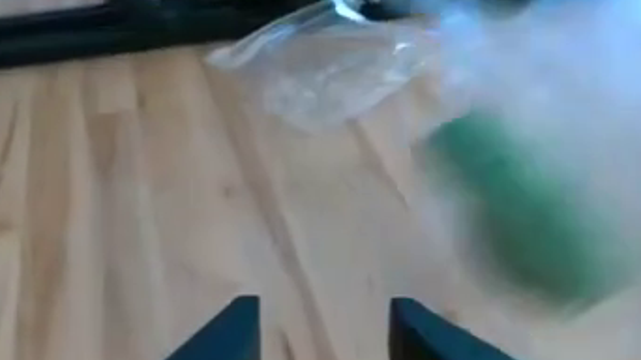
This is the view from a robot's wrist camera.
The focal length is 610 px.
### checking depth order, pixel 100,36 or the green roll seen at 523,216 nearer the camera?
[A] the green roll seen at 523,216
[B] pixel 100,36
A

